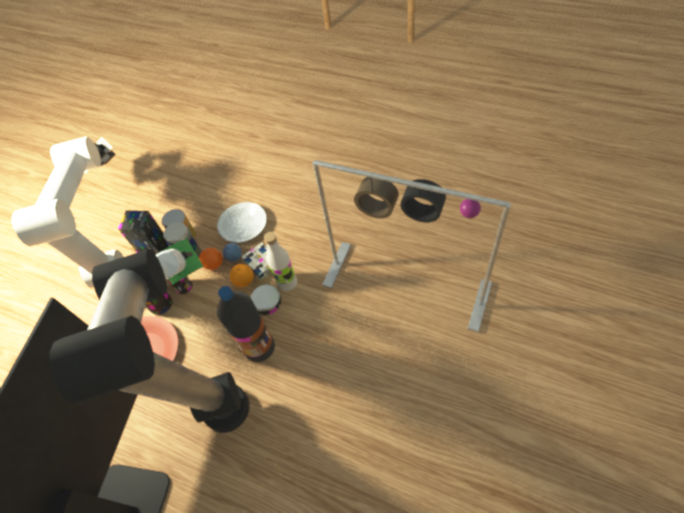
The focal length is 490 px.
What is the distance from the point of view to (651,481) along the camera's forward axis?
106.3 centimetres

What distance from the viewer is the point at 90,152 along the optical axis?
1372mm

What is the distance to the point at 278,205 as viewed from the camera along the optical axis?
160.9cm

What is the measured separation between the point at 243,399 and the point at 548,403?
748 millimetres

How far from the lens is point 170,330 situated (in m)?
1.375

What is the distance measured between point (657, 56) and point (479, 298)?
1.268 metres

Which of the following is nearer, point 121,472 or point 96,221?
point 121,472

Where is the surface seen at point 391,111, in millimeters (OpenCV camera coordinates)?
(183, -535, 1802)

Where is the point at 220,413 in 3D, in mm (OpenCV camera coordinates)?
(-283, 366, 1140)

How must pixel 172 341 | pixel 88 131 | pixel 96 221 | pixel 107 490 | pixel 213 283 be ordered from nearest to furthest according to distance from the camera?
1. pixel 107 490
2. pixel 172 341
3. pixel 213 283
4. pixel 96 221
5. pixel 88 131

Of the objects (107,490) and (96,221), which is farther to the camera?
(96,221)

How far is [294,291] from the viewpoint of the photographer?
56.03 inches

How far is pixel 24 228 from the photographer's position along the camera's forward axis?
1087 mm

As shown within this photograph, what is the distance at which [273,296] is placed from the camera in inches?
54.34

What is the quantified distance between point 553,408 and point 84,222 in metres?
1.540

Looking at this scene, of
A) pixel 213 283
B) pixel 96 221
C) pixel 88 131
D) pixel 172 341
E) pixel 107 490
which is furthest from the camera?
pixel 88 131

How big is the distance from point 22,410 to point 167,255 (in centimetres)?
37.8

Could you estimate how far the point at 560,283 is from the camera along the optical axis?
4.416 ft

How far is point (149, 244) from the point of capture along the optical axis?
1.434m

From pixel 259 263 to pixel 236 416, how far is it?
0.451 m

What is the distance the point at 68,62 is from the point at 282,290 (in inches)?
64.62

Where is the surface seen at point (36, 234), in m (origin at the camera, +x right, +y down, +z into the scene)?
(-0.687, -0.049, 1.098)
